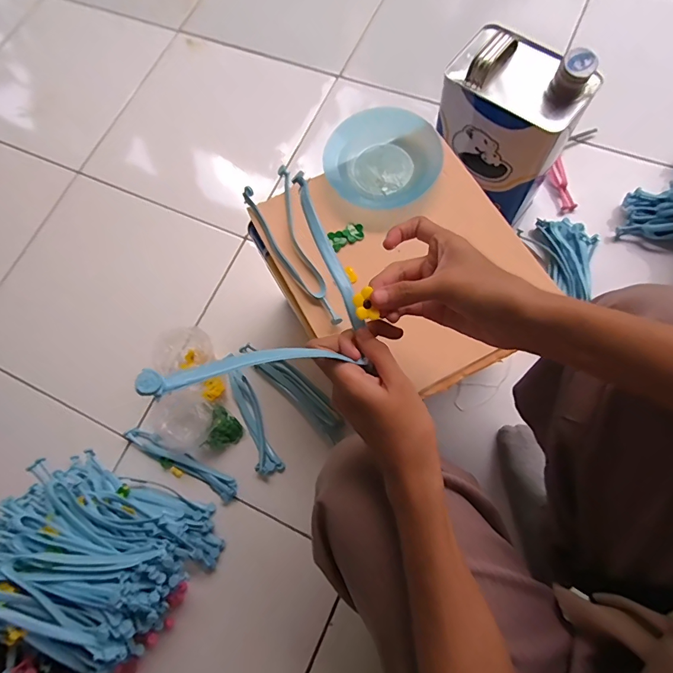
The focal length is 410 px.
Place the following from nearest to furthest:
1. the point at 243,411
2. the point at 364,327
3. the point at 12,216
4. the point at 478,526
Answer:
the point at 364,327 → the point at 478,526 → the point at 243,411 → the point at 12,216

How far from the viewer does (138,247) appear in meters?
0.894

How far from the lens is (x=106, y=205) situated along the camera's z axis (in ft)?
2.826

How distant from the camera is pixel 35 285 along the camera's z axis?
0.807 m

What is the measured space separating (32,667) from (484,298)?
2.287ft

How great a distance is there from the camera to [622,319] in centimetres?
27.0

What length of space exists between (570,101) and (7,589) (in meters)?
0.850

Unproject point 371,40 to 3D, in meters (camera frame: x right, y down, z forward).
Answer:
(0.086, -0.731, 1.024)

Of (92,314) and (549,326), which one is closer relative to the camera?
(549,326)

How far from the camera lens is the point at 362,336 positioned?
30.7cm

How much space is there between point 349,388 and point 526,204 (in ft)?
1.967

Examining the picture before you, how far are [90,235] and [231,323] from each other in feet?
1.163

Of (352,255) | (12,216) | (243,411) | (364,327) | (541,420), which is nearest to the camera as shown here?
(364,327)

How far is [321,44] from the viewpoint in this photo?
103.0cm

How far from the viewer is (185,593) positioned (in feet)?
1.924

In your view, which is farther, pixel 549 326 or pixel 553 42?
pixel 553 42

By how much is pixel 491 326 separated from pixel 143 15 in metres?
1.104

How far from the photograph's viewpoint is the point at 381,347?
0.300 m

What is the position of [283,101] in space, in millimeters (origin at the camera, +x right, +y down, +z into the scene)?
(-116, -515, 909)

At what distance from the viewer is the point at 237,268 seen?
3.348 ft

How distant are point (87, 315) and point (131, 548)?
0.502 m

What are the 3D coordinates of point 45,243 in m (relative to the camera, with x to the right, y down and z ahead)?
(-0.576, -0.185, 0.821)

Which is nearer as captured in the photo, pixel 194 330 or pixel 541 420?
pixel 541 420
